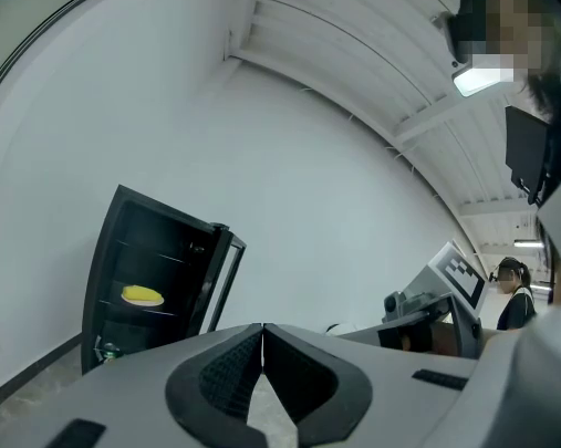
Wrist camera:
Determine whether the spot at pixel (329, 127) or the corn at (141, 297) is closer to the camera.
The corn at (141, 297) is in front.
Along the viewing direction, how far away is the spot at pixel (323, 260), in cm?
Somewhere near 142.3 cm.
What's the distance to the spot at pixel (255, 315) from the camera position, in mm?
It's roughly 1169 mm from the lens.
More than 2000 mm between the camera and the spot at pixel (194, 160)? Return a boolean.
false
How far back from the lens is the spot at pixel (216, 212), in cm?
The depth is 117.0 cm.
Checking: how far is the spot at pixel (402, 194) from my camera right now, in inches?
I'd estimate 76.4 in.
